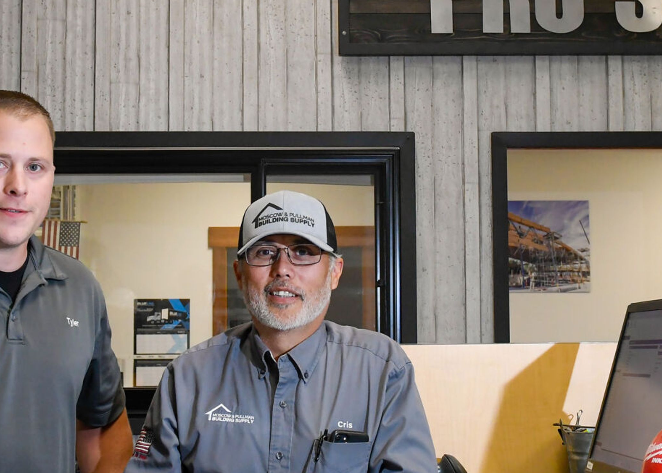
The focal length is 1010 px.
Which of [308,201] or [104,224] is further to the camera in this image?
[104,224]

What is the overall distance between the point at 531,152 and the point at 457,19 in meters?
2.96

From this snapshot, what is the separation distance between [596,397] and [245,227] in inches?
40.0

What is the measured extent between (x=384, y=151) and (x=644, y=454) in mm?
2107

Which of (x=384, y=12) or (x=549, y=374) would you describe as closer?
(x=549, y=374)

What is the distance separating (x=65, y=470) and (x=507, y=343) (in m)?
1.65

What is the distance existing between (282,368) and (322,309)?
163mm

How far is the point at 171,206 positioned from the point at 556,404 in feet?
6.47

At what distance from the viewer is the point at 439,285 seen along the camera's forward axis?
3.81 meters

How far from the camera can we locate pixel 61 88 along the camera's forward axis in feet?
12.5

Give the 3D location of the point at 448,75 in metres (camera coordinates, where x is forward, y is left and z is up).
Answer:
(3.84, -0.45, 0.62)

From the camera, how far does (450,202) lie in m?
3.81

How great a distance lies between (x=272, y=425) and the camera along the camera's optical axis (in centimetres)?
186

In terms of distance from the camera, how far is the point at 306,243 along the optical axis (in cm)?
200

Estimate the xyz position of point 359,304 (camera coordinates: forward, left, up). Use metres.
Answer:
(3.88, -0.11, -0.26)

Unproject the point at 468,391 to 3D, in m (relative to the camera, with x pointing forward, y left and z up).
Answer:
(2.47, -0.33, -0.38)

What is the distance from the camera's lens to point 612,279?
656 centimetres

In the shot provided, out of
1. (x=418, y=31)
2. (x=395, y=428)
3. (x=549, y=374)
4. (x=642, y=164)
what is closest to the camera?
(x=395, y=428)

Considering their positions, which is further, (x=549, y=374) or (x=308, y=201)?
(x=549, y=374)

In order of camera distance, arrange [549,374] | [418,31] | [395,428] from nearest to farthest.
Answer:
1. [395,428]
2. [549,374]
3. [418,31]

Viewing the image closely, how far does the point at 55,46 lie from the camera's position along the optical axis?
3824 mm

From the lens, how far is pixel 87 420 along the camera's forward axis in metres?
2.04

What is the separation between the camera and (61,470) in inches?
72.9
